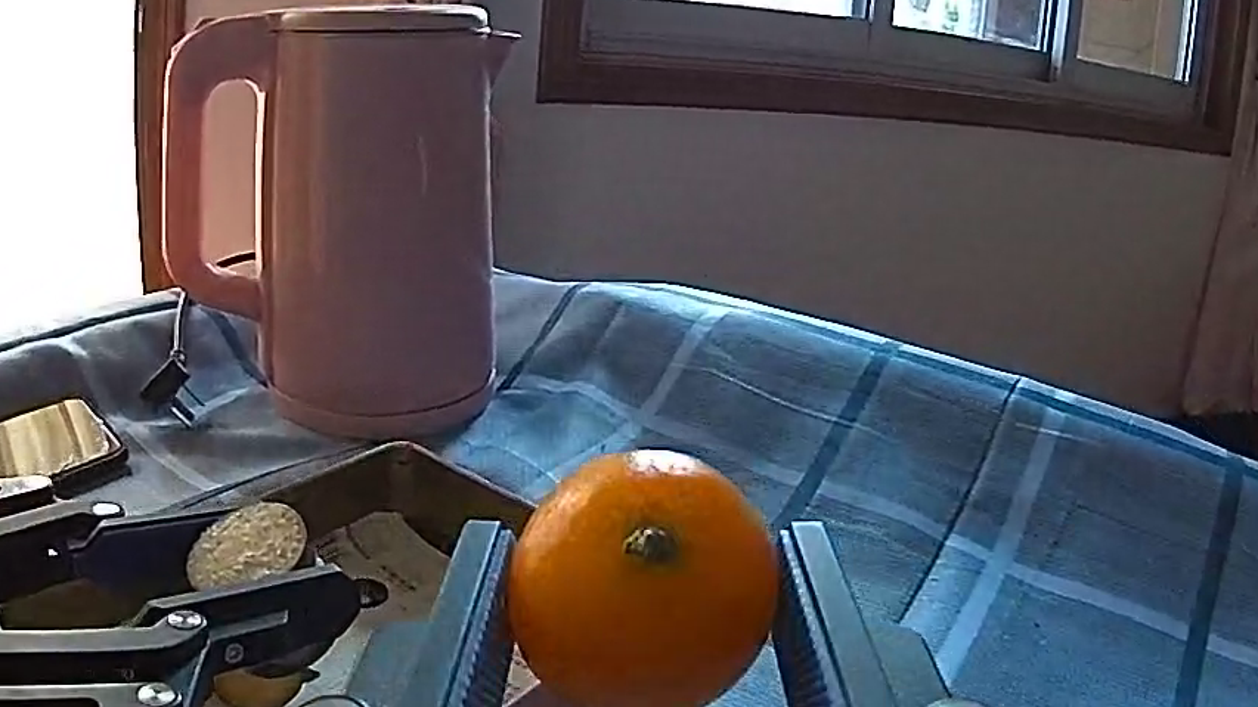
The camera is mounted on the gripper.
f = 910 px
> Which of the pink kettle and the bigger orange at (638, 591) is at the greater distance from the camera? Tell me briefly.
The pink kettle sits farther back.
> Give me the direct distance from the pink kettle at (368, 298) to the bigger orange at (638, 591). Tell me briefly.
Looks like 39.5 cm.
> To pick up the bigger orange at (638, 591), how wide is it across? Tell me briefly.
3.1 cm
